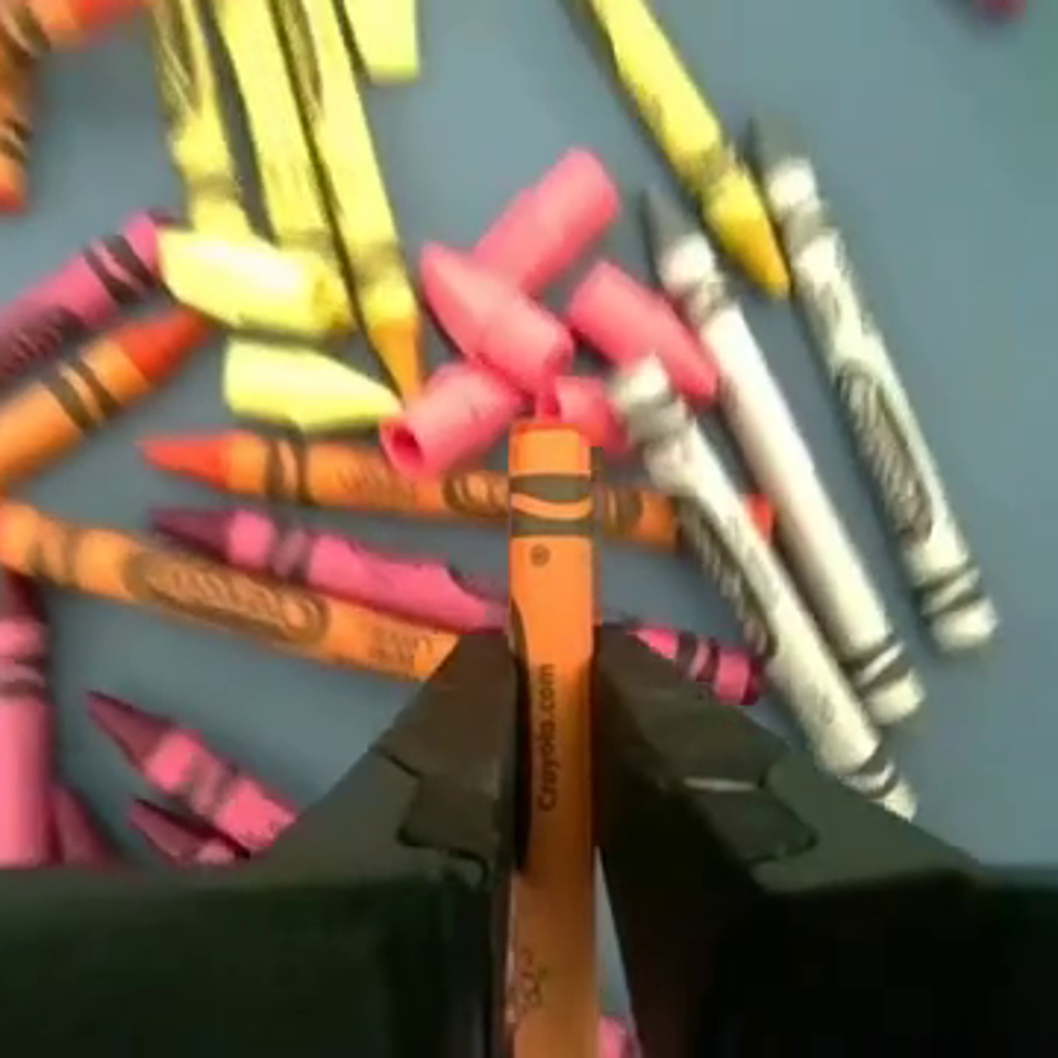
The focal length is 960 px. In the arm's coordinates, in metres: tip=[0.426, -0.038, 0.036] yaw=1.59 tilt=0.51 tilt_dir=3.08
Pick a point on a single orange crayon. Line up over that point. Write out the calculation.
Single orange crayon: pixel (545, 692)
Where the gripper would land: (516, 684)
Error right in the image: about -0.002 m
Error up in the image: about 0.000 m
Image right, in the arm's axes = (cos(yaw), sin(yaw)) = (cos(1.59), sin(1.59)) = (-0.019, 1.000)
Image up, in the arm's axes = (-sin(yaw), cos(yaw)) = (-1.000, -0.019)
Move = error right * image right + error up * image up = -0.002 * (-0.019, 1.000) + 0.000 * (-1.000, -0.019) = (0.000, -0.002) m
New position = tip + move = (0.426, -0.038) + (0.000, -0.002) = (0.426, -0.040) m
Length of the move = sqrt(0.000^2 + (-0.002)^2) = 0.002 m
Lined up to begin with (within 0.02 m)? 0.002 < 0.02, so yes
